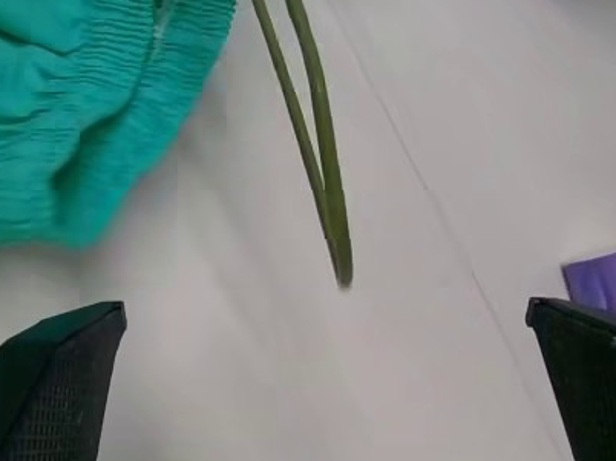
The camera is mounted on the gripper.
Input: Can you tell me whether the surface at (201, 78) or the surface at (75, 325) is closer to the camera?
Output: The surface at (75, 325).
Input: Can you tell me whether the surface at (521, 6) or the surface at (403, 86) is closer to the camera?
Output: The surface at (403, 86).
Input: Can you tell me whether the surface at (244, 276) or the surface at (458, 232) is closer to the camera?
Output: The surface at (244, 276).
Input: Can you tell how far the surface at (81, 356) is from the camera (inches)?
Output: 3.1 inches.
Input: How far is the surface at (521, 6) to the surface at (81, 356) (inches)?
Output: 18.1 inches.
Input: how far away is the surface at (403, 86) from the surface at (201, 78)
Answer in inches.
Output: 6.3 inches.
